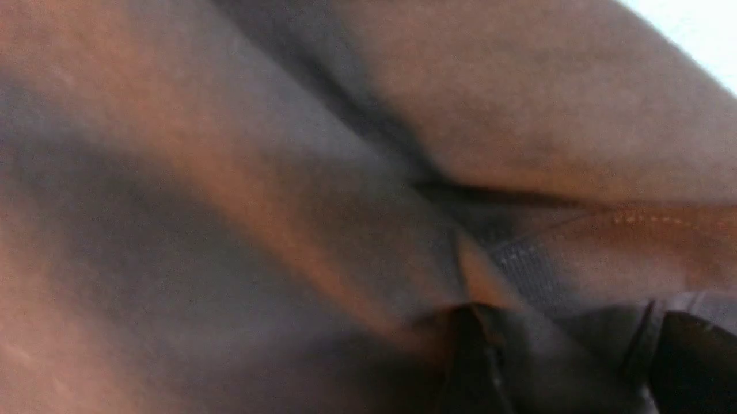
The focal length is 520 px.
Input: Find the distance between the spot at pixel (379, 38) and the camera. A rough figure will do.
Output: 11 cm or so.
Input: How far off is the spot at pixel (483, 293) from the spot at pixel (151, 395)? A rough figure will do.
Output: About 8 cm apart.
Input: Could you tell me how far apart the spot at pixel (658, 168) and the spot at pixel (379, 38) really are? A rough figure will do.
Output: Roughly 7 cm.
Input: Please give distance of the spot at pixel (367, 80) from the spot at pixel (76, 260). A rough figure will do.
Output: roughly 7 cm
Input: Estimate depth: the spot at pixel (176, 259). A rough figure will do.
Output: Around 11 cm.
